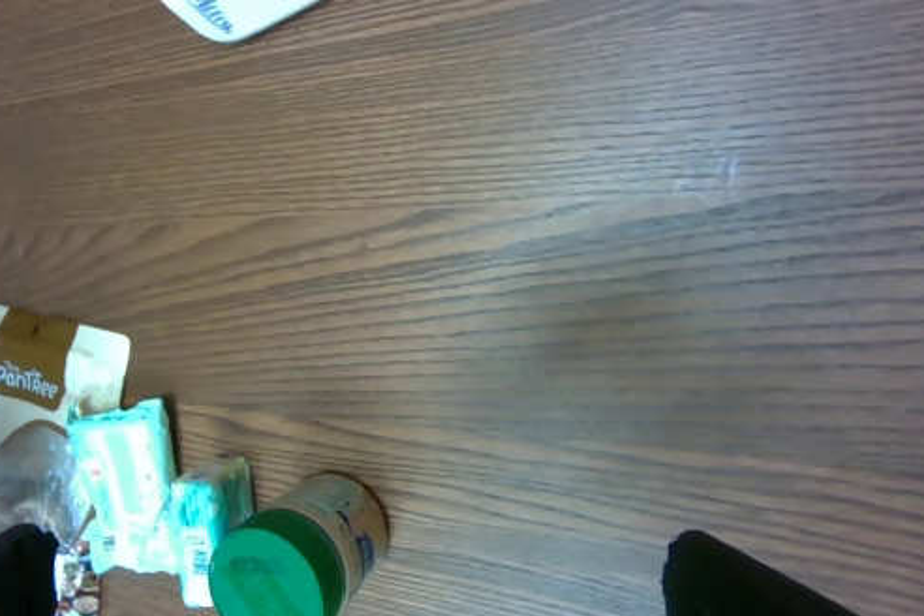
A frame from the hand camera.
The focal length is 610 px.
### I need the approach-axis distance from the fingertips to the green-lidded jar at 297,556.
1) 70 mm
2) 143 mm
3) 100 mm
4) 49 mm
2) 143 mm

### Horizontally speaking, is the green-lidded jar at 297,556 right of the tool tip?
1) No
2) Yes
1) No

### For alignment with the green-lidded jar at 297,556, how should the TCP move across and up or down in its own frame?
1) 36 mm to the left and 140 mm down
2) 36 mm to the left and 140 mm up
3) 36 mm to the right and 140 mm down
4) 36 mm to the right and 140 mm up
1) 36 mm to the left and 140 mm down

